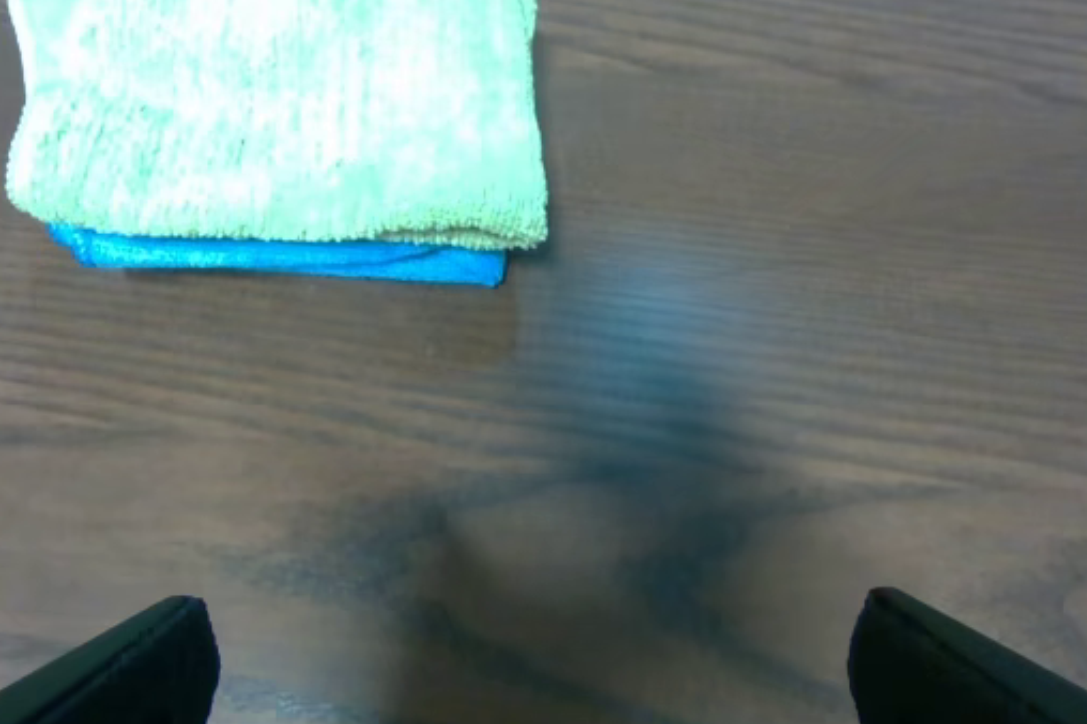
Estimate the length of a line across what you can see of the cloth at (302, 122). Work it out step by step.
True size ≈ 15.0 cm
Edges: (20, 122), (536, 122)
Size in pixels = 536 - 20 = 516 px
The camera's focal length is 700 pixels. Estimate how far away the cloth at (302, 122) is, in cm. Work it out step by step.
Distance from the camera = focal length * true size / size in pixels = 700 * 15.0 / 516 = 20.3 cm
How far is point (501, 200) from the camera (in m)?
0.214
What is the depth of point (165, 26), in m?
0.221
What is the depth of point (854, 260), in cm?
25.8
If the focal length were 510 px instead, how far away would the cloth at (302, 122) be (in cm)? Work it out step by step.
Distance from the camera = focal length * true size / size in pixels = 510 * 15.0 / 516 = 14.8 cm
